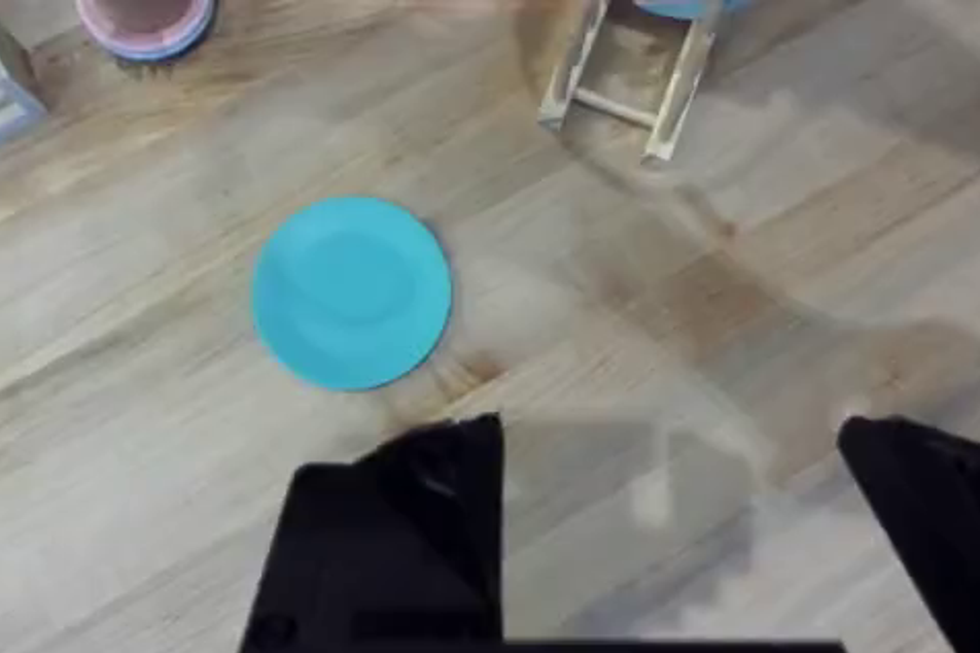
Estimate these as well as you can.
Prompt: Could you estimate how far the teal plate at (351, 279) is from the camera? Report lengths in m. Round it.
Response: Roughly 0.44 m from the viewpoint.

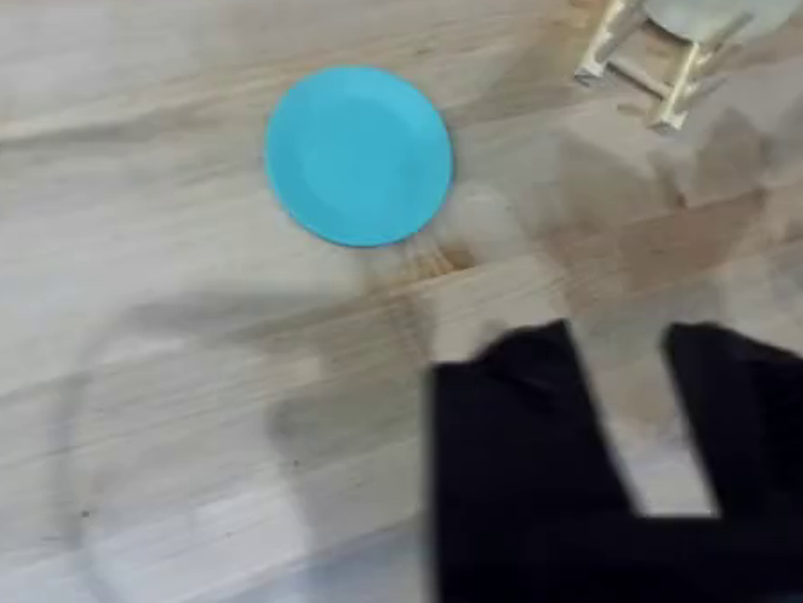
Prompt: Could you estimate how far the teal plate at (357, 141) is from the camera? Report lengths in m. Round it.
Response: Roughly 0.41 m from the viewpoint.

